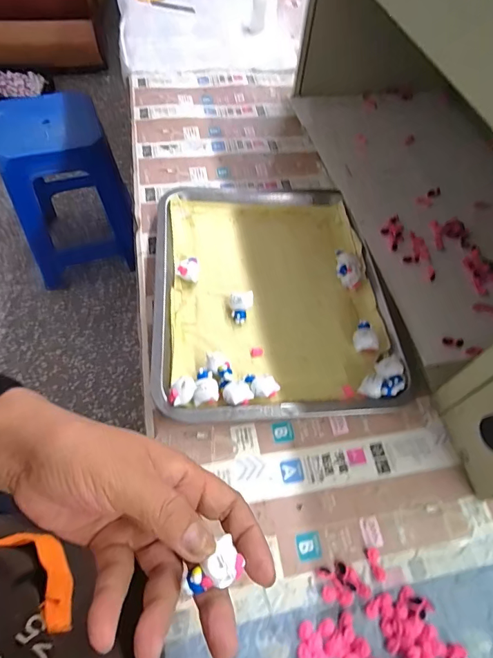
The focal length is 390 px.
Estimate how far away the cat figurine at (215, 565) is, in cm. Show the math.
Edges: (184, 592), (234, 545)
Real span: about 3.8 cm
Span in pixels = sqrt((234 - 184)^2 + (592 - 545)^2) = 69 px
Distance from the camera = focal length * real span / span in pixels = 390 * 3.8 / 69 = 21.5 cm
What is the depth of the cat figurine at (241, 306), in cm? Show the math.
Edges: (241, 292), (241, 325)
Real span: about 3.5 cm
Span in pixels = 325 - 292 = 33 px
Distance from the camera = focal length * real span / span in pixels = 390 * 3.5 / 33 = 41.4 cm
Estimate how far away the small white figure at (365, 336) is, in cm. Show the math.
Edges: (365, 320), (365, 352)
Real span: about 3.4 cm
Span in pixels = 352 - 320 = 32 px
Distance from the camera = focal length * real span / span in pixels = 390 * 3.4 / 32 = 41.4 cm
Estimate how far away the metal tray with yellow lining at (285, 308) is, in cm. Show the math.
Edges: (151, 361), (415, 361)
Real span: about 29.6 cm
Span in pixels = 415 - 151 = 264 px
Distance from the camera = focal length * real span / span in pixels = 390 * 29.6 / 264 = 43.7 cm
